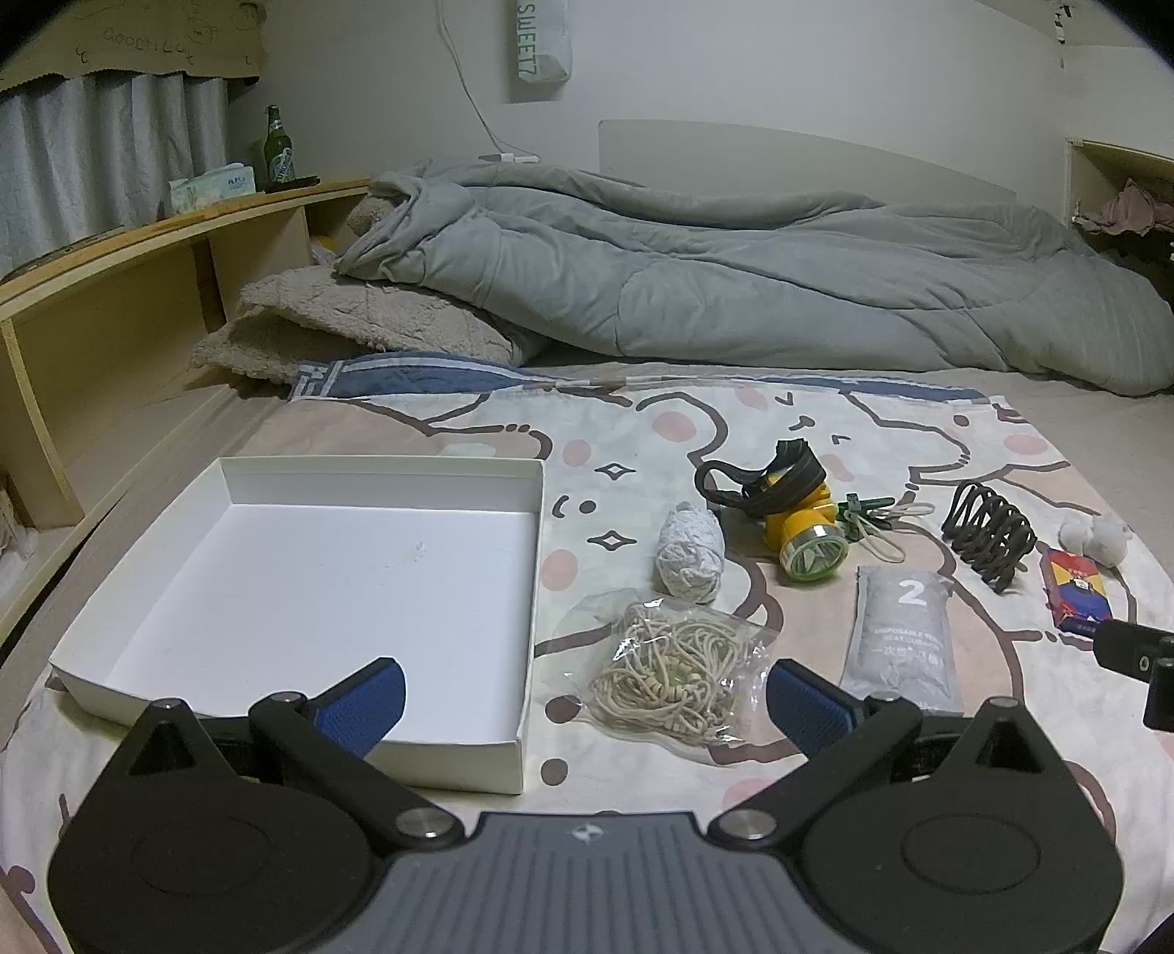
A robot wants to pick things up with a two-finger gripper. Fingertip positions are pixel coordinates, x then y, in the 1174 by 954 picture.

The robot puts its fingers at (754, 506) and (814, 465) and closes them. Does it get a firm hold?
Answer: Yes

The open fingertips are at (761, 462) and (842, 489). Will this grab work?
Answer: Yes

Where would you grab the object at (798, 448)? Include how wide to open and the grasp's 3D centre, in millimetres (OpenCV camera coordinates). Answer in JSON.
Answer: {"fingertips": [[754, 462], [841, 507]], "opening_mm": 82, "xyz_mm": [160, -41, 396]}

